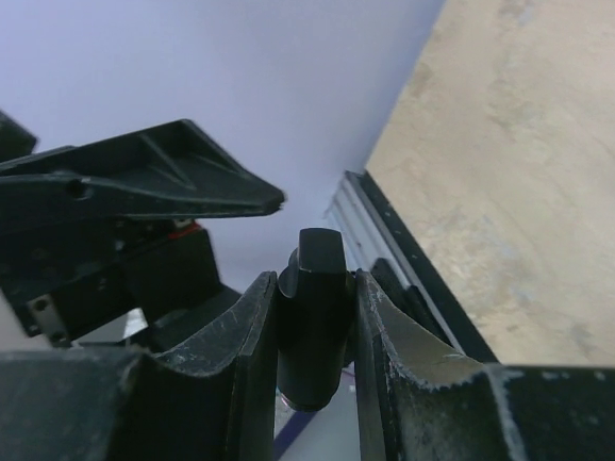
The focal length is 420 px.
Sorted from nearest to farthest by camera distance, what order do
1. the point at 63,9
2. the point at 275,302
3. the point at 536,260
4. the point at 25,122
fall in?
the point at 275,302
the point at 536,260
the point at 63,9
the point at 25,122

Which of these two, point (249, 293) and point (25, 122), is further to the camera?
point (25, 122)

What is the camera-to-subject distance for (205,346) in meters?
0.082

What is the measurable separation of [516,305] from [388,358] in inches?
12.80

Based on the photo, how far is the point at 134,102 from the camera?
551 millimetres

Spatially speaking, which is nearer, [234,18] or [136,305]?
[136,305]

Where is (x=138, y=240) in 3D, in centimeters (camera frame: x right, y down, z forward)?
(-8.9, 0.5, 22.4)

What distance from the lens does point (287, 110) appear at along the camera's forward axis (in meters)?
0.599

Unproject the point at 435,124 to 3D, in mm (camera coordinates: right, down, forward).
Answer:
(155, -129, 500)

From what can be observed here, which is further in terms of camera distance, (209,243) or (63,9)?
(63,9)

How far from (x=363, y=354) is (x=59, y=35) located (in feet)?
1.821

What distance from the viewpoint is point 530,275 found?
344mm

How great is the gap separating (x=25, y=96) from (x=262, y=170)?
315 millimetres

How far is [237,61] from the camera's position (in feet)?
1.792

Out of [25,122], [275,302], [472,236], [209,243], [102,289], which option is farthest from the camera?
[25,122]

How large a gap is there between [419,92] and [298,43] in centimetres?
17.1

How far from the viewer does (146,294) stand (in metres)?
0.226

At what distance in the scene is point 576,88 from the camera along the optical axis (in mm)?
333

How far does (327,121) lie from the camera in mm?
622

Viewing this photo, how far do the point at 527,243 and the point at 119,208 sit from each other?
32.1cm

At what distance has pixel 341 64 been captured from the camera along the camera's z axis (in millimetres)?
574

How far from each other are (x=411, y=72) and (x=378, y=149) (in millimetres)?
118

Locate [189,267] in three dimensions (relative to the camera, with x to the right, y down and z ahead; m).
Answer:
(-0.066, 0.021, 0.239)
